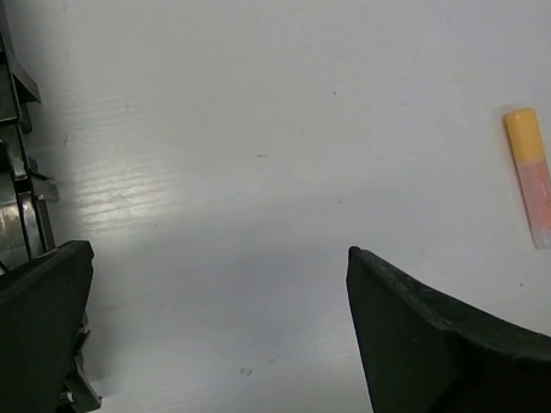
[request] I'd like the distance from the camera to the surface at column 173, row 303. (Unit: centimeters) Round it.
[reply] 34 centimeters.
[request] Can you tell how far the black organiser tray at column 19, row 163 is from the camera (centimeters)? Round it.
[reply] It's about 24 centimeters away.
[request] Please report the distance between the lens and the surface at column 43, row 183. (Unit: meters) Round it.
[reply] Depth: 0.28 meters.
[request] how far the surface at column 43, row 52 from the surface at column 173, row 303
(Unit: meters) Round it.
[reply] Looks like 0.20 meters.
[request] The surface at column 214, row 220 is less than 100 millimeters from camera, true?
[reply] no
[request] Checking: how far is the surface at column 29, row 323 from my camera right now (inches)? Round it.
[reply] About 4 inches from the camera.
